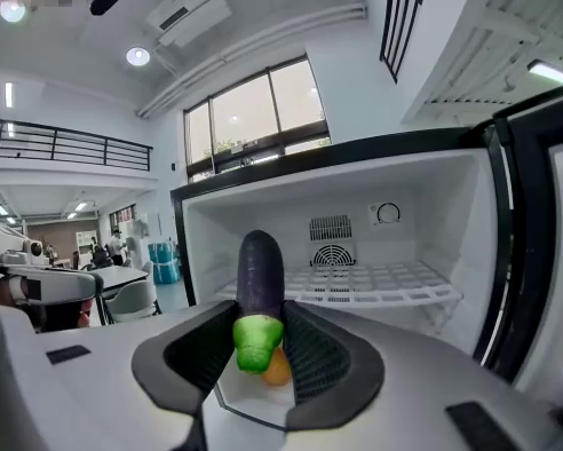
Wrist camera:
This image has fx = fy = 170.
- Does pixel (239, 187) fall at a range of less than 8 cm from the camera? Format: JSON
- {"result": false}
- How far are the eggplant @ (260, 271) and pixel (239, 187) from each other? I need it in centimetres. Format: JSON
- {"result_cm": 11.2}
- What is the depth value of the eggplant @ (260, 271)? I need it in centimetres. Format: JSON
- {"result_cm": 11.7}
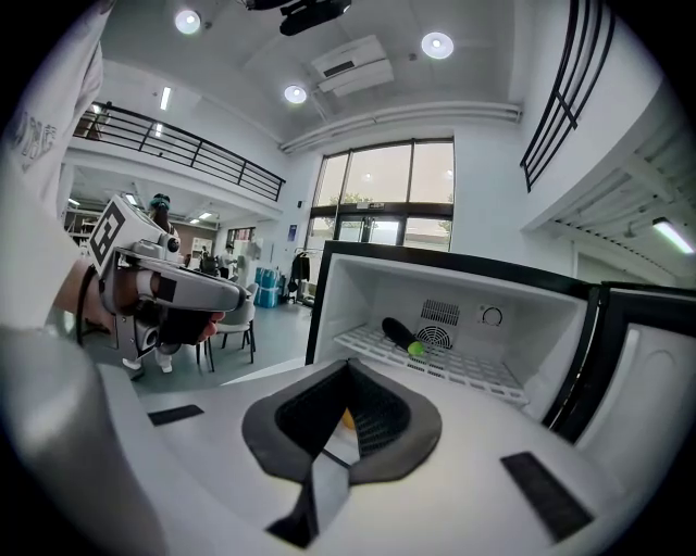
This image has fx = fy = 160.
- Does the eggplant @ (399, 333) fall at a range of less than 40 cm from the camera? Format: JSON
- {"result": true}
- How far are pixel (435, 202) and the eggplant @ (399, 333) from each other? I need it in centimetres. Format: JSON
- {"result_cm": 338.6}
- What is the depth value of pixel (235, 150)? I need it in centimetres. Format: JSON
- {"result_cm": 303.4}
